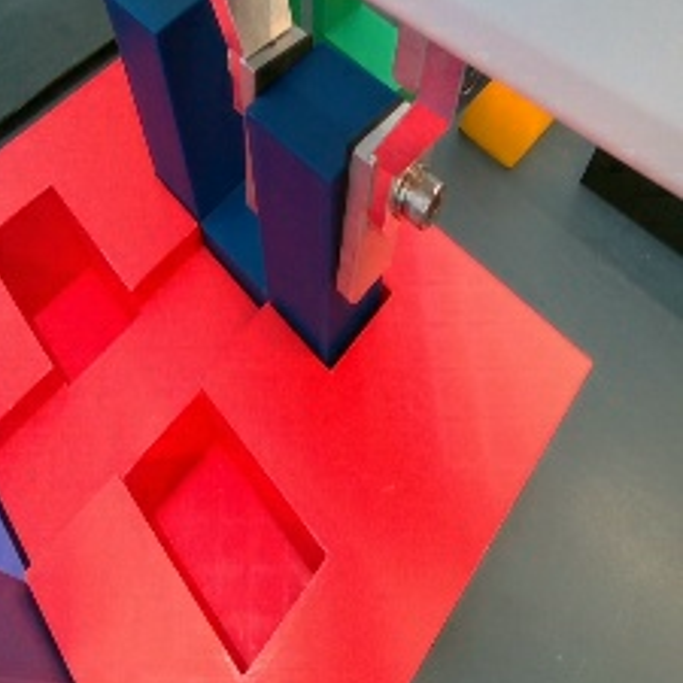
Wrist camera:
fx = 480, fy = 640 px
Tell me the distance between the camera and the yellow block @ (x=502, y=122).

25.7 cm

